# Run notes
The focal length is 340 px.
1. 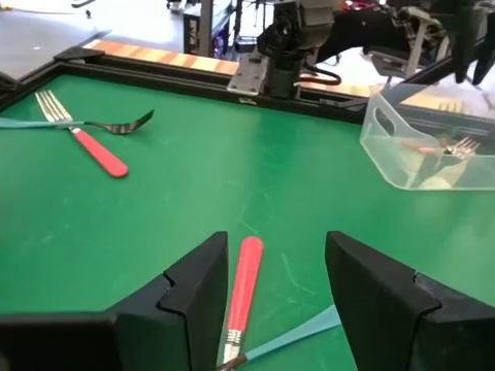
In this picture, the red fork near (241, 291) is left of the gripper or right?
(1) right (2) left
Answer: 2
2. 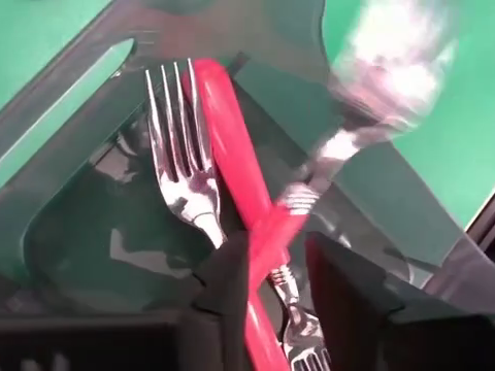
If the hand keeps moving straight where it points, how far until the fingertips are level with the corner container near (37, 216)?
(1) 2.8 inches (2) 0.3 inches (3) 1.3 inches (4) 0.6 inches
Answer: 3
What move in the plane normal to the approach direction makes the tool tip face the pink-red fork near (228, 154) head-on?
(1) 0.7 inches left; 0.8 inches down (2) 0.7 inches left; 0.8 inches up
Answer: 2
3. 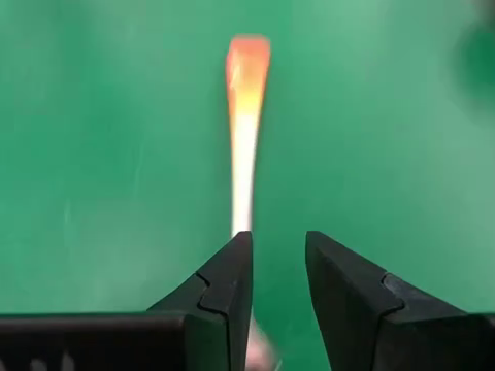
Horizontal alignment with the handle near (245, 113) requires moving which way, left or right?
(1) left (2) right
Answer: 1
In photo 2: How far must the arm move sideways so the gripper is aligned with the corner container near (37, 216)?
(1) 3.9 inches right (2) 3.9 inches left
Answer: 2
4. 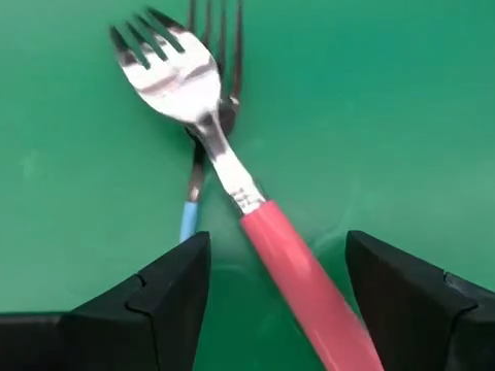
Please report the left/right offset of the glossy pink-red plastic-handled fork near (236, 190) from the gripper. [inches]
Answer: 0.6 inches left
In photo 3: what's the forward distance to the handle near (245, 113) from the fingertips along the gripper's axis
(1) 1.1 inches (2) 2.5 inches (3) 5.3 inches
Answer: 2
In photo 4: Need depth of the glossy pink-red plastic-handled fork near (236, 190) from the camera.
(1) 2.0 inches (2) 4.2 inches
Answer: 2
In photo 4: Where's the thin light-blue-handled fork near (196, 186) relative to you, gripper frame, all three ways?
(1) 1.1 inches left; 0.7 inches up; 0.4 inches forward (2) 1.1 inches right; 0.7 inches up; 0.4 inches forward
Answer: 1
